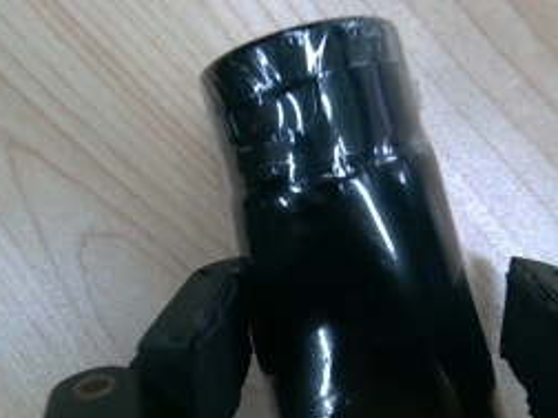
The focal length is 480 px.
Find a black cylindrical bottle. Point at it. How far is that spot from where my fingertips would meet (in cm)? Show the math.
Where the fingertips would meet: pixel (373, 302), depth ≈ 11.2 cm
Black cylindrical bottle: pixel (366, 335), depth ≈ 7.2 cm
Forward = object depth − fingertip depth = 7.2 − 11.2 = -4.0 cm
Right of the fingertips ≈ -0.4 cm
Down from the fingertips ≈ 0.2 cm
Straight-line distance = √(forward² + right² + down²) = √((-4.0)² + (-0.4)² + 0.2²) = 4.0 cm
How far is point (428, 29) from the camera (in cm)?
10.9
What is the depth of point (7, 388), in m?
0.115
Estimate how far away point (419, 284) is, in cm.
7.3
